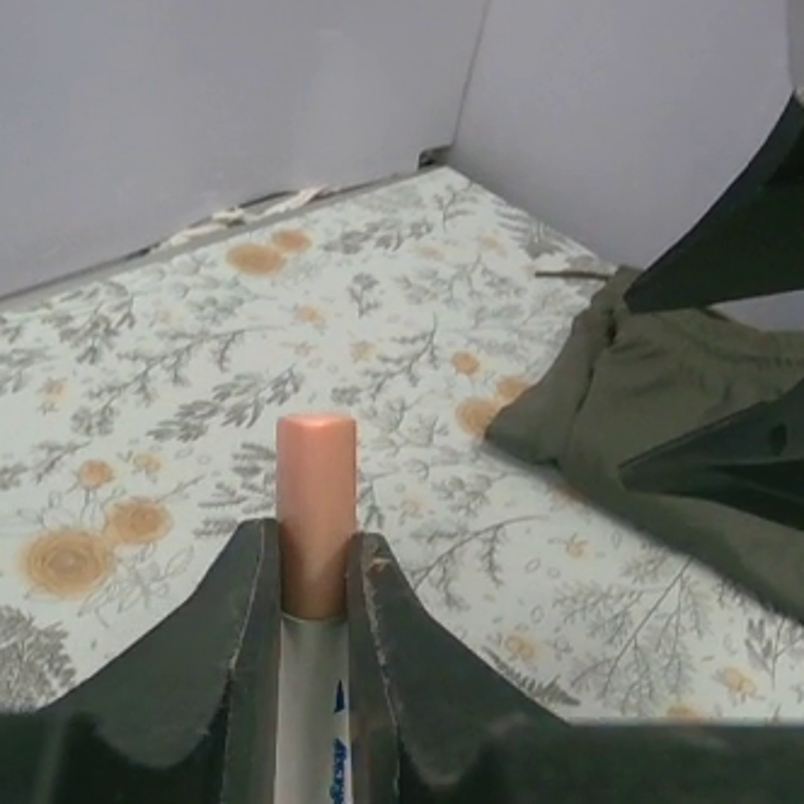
<question>Which of the pale pink cap at x=316, y=480 and the olive-green cloth at x=759, y=553 is the camera farther from?</question>
<answer>The olive-green cloth</answer>
<question>Along its longest axis, how long is the pale pink cap at x=316, y=480?</question>
<answer>30 millimetres</answer>
<question>Width of the pale pink cap at x=316, y=480 please.</question>
<answer>12 millimetres</answer>
<question>Please determine how far apart the pale pink cap at x=316, y=480 and the olive-green cloth at x=759, y=553 are.</question>
<answer>428 millimetres</answer>
